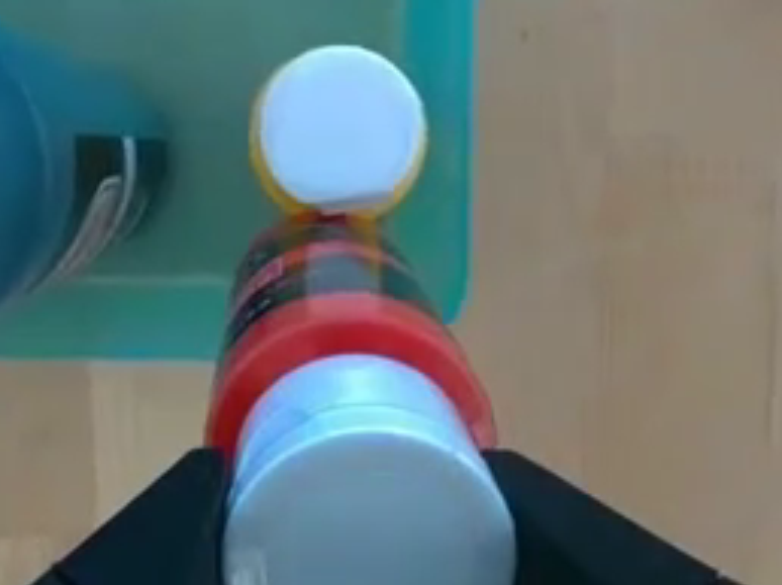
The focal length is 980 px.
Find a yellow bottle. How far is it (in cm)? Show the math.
Pixel: (337, 125)
Endpoints: (253, 131), (425, 131)
Apparent size = 425 - 253 = 172 px
Physical size: about 2.9 cm
Distance from the camera = focal length * physical size / apparent size = 980 * 2.9 / 172 = 16.5 cm
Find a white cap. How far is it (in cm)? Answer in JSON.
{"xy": [362, 562], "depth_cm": 8.8}
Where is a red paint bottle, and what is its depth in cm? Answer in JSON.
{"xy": [347, 359], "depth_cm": 10.4}
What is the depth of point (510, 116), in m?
0.257
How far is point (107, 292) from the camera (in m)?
0.267
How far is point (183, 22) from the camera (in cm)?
25.5
